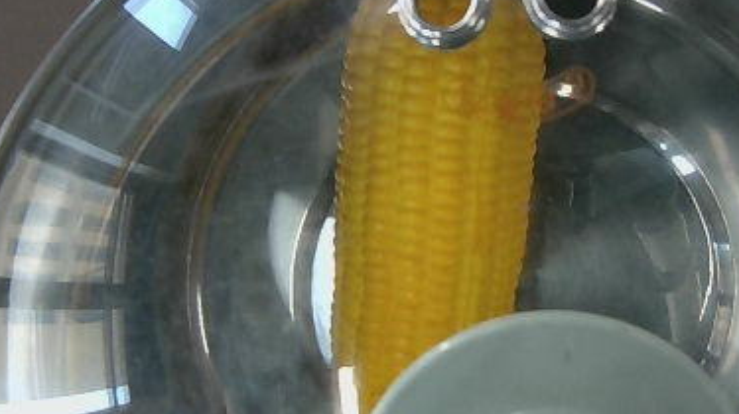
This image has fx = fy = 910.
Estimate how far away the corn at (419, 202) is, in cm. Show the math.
Real size ≈ 4.8 cm
Edges: (337, 198), (526, 209)
Apparent size = √((526 − 337)² + (209 − 198)²) = 189 px
Distance from the camera = focal length × real size ÷ apparent size = 910 × 4.8 ÷ 189 = 23.1 cm
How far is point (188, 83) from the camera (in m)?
0.19
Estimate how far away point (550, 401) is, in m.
0.15
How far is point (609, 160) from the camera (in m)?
0.28
